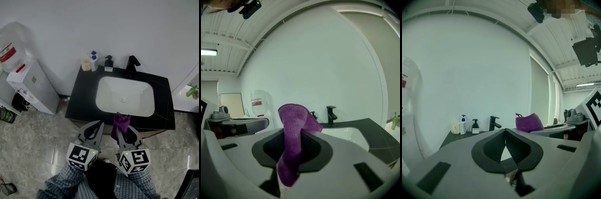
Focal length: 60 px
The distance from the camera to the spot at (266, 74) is 36.8 inches.
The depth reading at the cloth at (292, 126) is 3.2 inches.
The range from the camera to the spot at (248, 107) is 57.6 inches.
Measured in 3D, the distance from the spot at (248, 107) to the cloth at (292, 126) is 86.2 inches.
